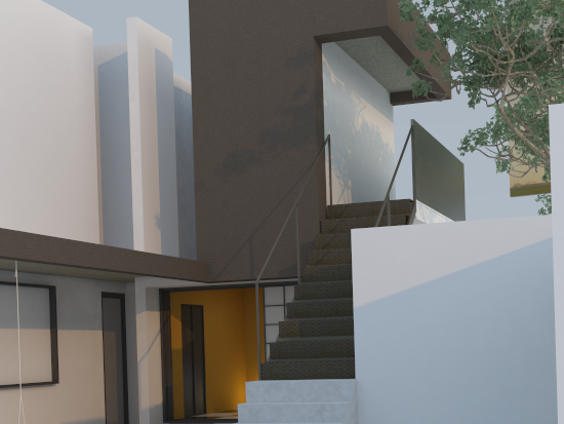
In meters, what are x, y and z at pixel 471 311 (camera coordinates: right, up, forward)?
(1.82, -0.94, 8.59)

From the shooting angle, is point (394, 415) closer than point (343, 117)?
Yes

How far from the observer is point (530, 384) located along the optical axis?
827 cm

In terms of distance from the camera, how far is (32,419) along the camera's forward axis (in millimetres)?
11609

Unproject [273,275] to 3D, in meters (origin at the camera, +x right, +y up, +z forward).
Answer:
(-0.11, -0.82, 11.78)

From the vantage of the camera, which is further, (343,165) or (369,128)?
(369,128)

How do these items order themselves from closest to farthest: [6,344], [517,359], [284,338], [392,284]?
[517,359] → [392,284] → [284,338] → [6,344]

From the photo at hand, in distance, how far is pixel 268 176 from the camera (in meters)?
12.0

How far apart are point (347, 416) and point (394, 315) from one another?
111 cm

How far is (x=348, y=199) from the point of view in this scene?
1277 cm

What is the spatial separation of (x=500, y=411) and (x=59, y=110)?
754cm

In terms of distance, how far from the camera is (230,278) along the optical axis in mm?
12011

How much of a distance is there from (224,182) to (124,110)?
2.84m

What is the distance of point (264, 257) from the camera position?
11.9 m

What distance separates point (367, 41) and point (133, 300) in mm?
5094

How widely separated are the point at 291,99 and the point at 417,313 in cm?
417

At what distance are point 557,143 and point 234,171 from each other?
311 inches

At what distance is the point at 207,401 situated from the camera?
14174mm

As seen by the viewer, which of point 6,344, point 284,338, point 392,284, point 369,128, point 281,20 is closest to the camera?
point 392,284

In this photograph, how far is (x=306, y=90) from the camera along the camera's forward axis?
39.1ft

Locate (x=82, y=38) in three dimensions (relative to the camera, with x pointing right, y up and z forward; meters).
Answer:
(-2.78, 2.39, 13.62)

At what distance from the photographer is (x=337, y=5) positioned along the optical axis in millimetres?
11894

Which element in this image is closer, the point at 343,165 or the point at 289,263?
the point at 289,263
